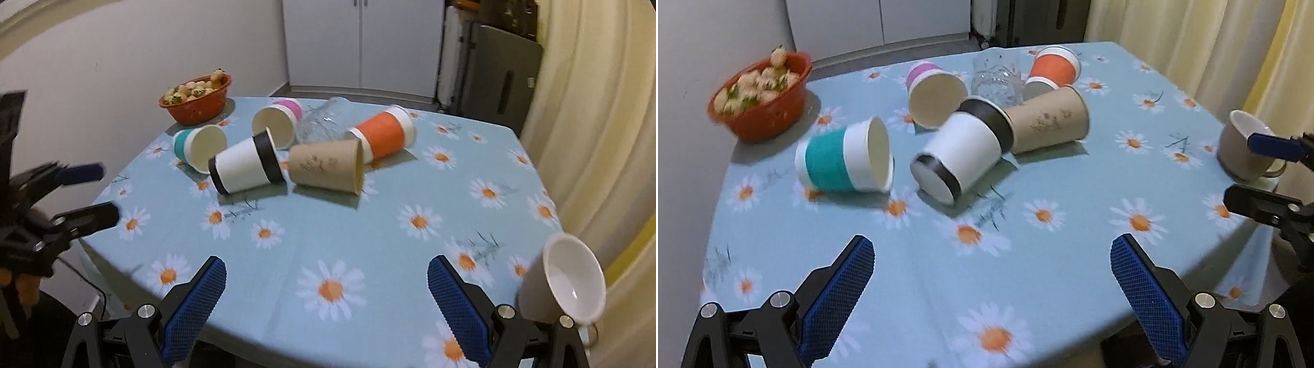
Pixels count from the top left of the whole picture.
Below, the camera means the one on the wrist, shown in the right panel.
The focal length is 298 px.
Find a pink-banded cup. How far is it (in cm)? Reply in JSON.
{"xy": [931, 91], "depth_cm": 34.4}
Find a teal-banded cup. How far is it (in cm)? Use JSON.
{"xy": [844, 158], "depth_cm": 24.8}
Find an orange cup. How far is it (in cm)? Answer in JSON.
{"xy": [1053, 70], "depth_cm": 39.1}
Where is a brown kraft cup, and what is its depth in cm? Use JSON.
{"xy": [1048, 123], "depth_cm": 31.8}
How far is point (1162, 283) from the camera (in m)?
0.074
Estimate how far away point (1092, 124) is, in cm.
39.9
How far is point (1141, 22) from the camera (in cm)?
104.2
